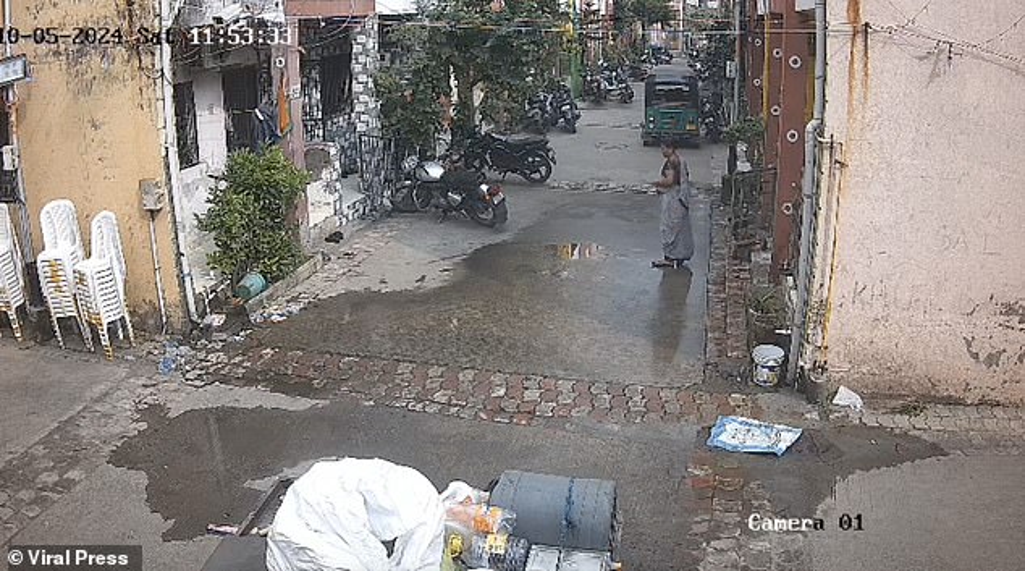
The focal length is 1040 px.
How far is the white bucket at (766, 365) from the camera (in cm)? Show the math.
Edge pixels: (768, 344), (768, 387)
True size ≈ 34.8 cm
Size in the image = 387 - 344 = 43 px
Distance = focal length * true size / size in the image = 1040 * 34.8 / 43 = 841.7 cm
